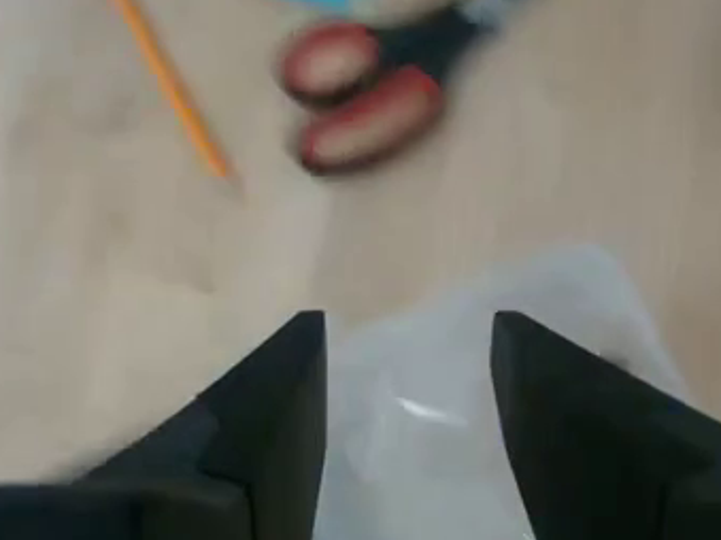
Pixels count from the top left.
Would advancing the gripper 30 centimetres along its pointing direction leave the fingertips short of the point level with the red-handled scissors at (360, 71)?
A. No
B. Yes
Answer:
A.
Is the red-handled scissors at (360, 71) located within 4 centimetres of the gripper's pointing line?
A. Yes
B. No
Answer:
A.
